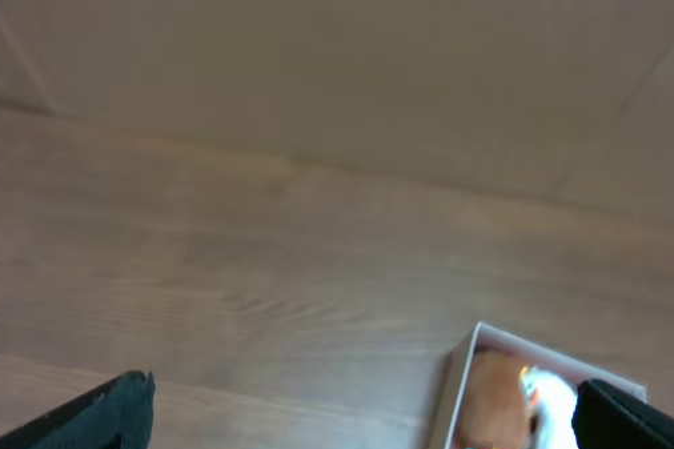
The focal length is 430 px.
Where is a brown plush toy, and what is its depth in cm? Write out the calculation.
Position in the image: (496, 412)
Edge pixels: (490, 448), (507, 354)
Apparent size = sqrt((507 - 490)^2 + (448 - 354)^2) = 96 px
Real size: about 9.8 cm
Distance from the camera = focal length * real size / apparent size = 430 * 9.8 / 96 = 43.9 cm
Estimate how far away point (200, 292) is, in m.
0.546
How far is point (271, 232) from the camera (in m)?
0.610
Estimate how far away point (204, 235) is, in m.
0.593
